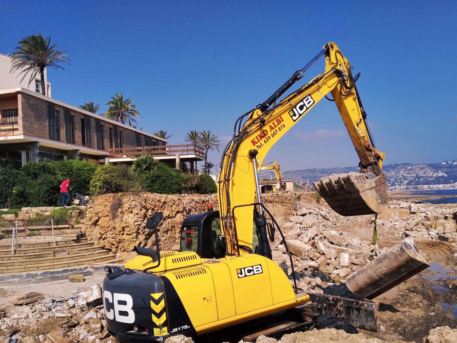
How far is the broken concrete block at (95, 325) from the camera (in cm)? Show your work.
Endpoints: (95, 317), (95, 333)
True span ≈ 30.4 cm
Apparent span = 333 - 317 = 16 px
Focal length ≈ 380 px
Depth = focal length × true span / apparent span = 380 × 30.4 / 16 = 722.0 cm
